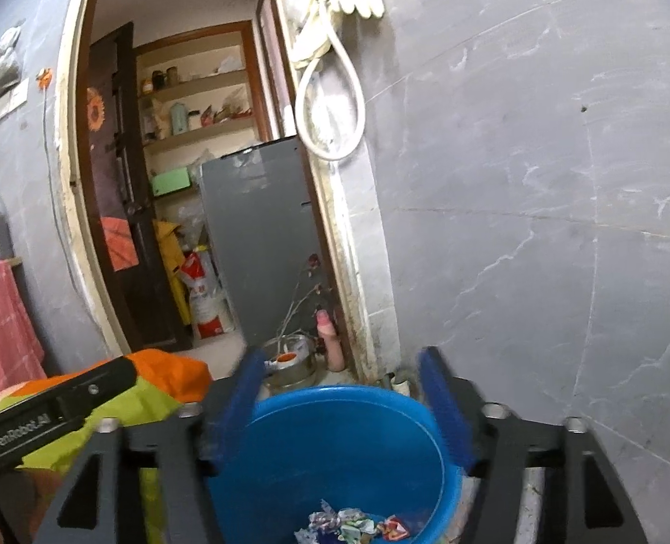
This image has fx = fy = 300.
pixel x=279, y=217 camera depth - 1.122 m.
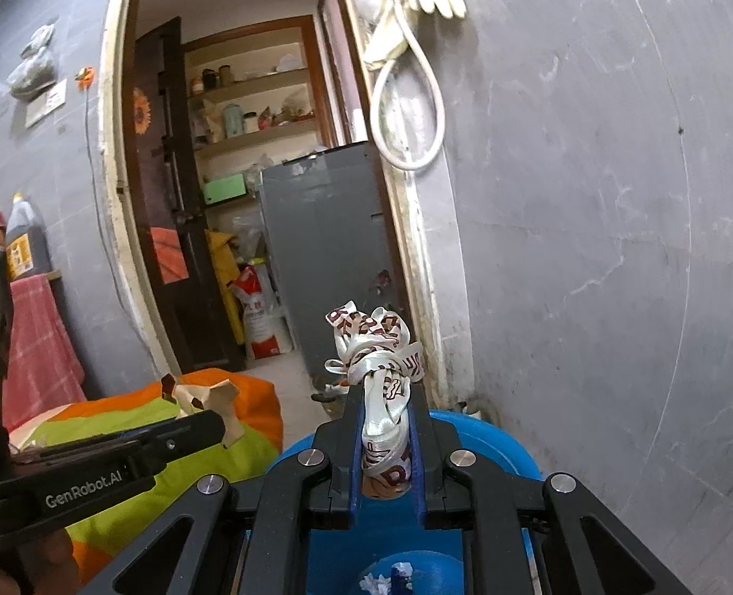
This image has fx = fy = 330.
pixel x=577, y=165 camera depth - 0.386 m.
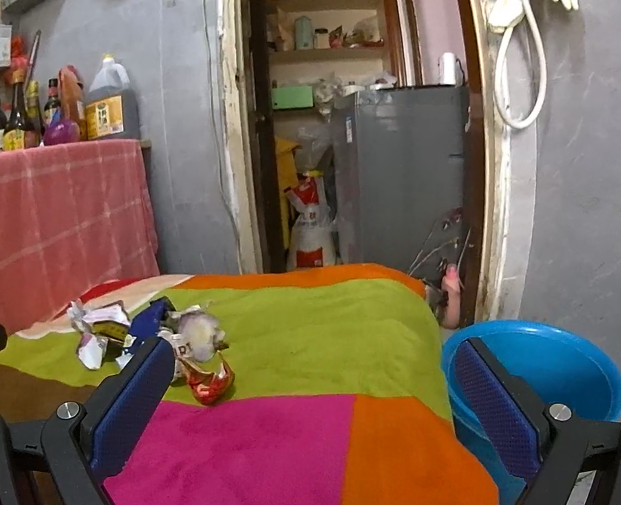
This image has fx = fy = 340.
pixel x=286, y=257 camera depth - 1.838 m.
